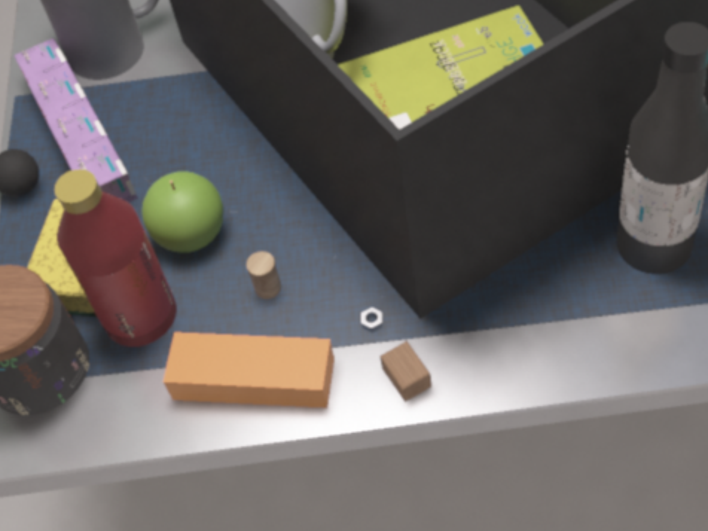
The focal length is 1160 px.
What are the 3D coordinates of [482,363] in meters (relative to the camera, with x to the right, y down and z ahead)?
(0.099, 0.076, 0.898)

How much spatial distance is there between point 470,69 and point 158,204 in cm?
31.4

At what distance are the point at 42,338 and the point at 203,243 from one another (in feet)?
0.543

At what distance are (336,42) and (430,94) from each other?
3.85 inches

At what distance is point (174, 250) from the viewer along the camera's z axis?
3.178ft

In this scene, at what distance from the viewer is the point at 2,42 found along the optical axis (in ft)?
7.294

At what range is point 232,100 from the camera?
1.083 m

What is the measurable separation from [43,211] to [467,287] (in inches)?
15.19

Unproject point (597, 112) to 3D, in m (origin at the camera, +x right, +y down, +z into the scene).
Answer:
(0.181, -0.114, 0.865)

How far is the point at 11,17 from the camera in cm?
226.1

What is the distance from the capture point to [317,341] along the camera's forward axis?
89.1 centimetres

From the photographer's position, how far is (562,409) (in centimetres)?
87.6

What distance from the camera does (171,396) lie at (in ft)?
2.972

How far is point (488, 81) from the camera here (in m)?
0.766

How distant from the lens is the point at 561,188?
2.995 ft

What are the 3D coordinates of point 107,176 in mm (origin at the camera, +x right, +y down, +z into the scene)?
(-211, -77, 999)
